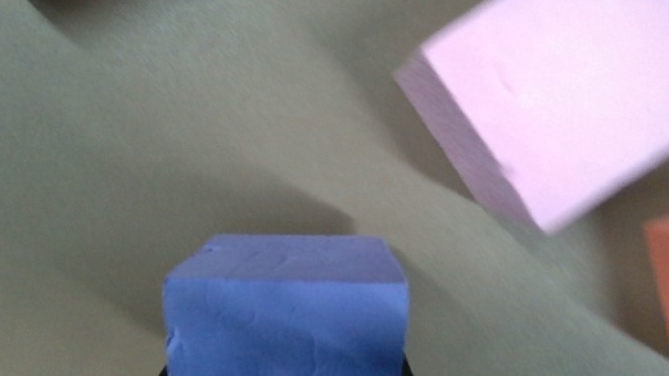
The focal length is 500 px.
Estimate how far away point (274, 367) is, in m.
0.12
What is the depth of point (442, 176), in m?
0.19
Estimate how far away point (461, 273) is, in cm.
19.6
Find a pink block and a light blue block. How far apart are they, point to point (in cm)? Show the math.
Pink block: pixel (584, 73), depth ~ 12.9 cm
Light blue block: pixel (288, 324), depth ~ 11.9 cm
Difference across the image ~ 9.9 cm
Depth difference = 12.9 - 11.9 = 1.0 cm
Distance = sqrt(difference across the image**2 + depth difference**2) = sqrt(9.9**2 + 1.0**2) = 10.0 cm
